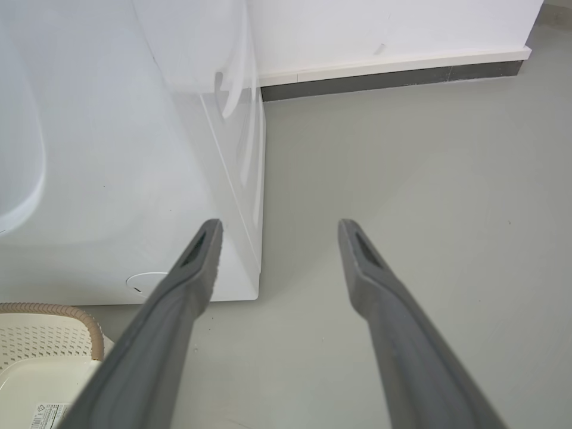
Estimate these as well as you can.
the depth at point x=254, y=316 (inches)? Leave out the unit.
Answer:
18.1
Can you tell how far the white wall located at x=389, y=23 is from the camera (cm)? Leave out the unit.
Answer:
67.5
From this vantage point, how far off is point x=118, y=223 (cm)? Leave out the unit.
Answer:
27.3
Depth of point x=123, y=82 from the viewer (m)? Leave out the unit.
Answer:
0.164
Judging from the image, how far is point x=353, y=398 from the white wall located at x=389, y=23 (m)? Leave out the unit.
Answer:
0.760
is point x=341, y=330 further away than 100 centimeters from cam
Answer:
nope
